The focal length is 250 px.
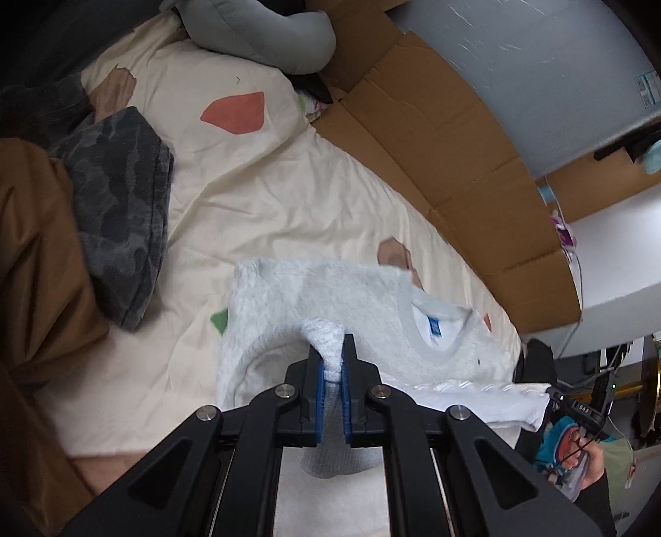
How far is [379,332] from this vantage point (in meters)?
0.299

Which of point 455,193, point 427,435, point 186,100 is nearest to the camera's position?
point 427,435

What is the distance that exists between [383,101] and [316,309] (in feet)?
1.290

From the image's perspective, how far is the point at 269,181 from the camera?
0.267 meters

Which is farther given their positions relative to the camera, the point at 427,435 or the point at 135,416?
the point at 135,416

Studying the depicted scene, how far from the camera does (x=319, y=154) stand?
323 mm

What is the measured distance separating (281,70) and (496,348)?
2.084 feet

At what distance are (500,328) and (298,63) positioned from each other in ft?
2.158

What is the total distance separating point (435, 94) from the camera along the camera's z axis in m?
0.327

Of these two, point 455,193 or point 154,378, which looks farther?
point 455,193

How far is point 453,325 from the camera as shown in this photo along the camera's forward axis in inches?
15.57

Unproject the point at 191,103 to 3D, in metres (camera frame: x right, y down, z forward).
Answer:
(-0.144, -0.181, 0.188)

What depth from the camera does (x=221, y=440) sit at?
0.061m

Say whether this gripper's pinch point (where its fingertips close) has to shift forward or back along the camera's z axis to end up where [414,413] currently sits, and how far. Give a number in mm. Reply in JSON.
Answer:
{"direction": "back", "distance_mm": 64}

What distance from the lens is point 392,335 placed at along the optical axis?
0.309 metres

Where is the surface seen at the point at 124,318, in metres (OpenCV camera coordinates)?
(-0.168, 0.032, 0.155)

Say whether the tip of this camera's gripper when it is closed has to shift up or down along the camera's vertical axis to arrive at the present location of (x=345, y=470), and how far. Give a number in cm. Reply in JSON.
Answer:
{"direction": "down", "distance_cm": 7.4}

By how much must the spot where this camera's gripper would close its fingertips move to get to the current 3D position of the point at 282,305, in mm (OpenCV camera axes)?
(-43, -10, 95)

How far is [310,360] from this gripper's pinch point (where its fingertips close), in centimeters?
3.2

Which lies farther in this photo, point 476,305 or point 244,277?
point 476,305

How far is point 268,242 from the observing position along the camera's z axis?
0.255m

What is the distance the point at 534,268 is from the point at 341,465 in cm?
55.4

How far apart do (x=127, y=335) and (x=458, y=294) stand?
48.9 centimetres

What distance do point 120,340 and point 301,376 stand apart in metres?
0.184

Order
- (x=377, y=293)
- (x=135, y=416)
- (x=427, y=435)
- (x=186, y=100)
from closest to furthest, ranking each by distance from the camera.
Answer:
(x=427, y=435)
(x=135, y=416)
(x=186, y=100)
(x=377, y=293)

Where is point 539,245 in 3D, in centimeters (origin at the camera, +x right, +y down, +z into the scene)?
(43.1, -6.8, 39.3)

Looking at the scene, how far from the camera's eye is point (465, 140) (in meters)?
0.360
